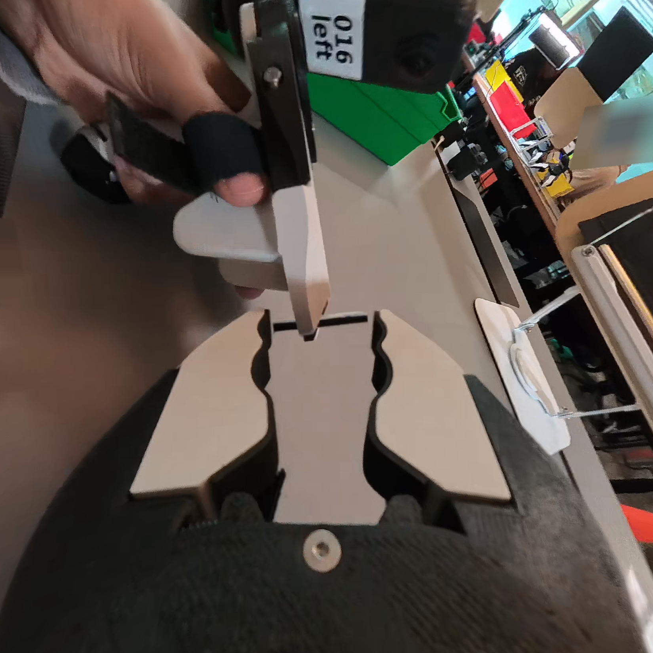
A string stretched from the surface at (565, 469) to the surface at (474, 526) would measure 51.2 centimeters.
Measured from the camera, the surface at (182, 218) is 13.0 centimeters away.
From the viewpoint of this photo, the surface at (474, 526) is 5.8 centimeters away.
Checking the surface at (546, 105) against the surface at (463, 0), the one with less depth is the surface at (463, 0).
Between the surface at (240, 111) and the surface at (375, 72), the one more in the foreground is the surface at (240, 111).
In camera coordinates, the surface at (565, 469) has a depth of 44.1 centimeters.
